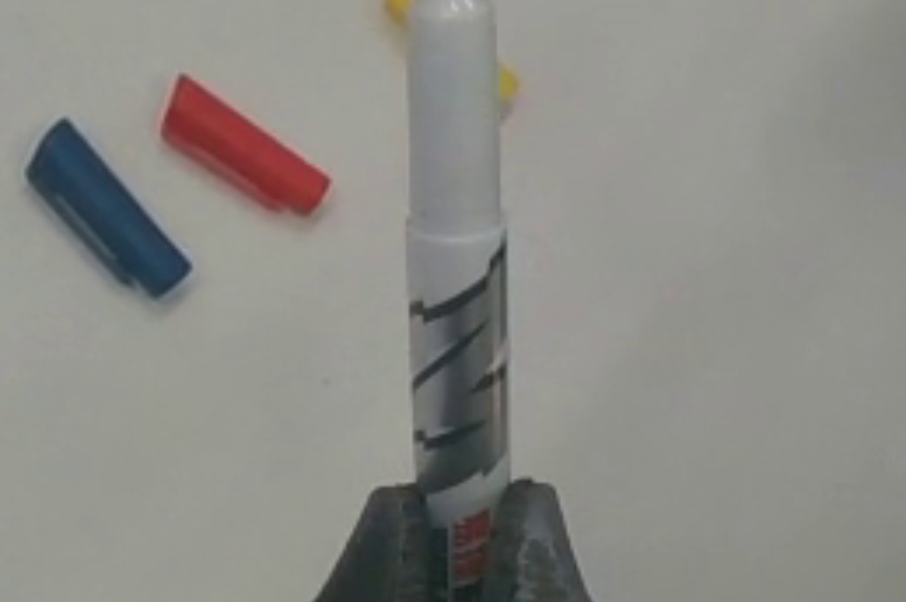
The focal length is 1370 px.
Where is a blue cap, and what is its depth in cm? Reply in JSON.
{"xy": [75, 180], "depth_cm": 28.5}
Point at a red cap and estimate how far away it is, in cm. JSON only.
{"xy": [204, 127], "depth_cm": 30.4}
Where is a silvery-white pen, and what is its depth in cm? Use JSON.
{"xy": [453, 239], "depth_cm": 13.1}
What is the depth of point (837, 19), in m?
0.44
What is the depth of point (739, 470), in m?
0.36
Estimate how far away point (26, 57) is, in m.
0.30
